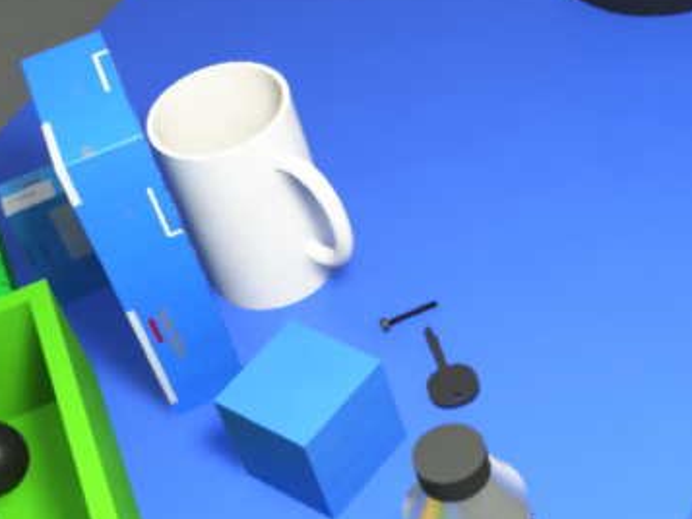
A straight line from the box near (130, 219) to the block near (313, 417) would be 124 mm long.
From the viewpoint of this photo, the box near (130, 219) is 752 mm away.
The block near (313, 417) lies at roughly 741 mm from the camera.
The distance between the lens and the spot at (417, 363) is 827 mm.
